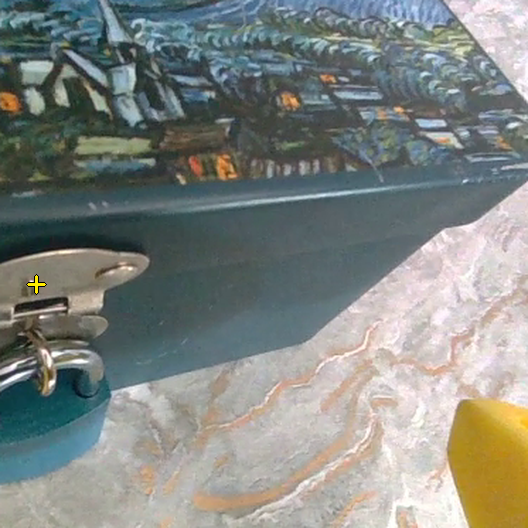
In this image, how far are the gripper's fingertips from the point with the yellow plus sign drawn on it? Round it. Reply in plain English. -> The distance from the fingertips to the point with the yellow plus sign drawn on it is 4 cm.
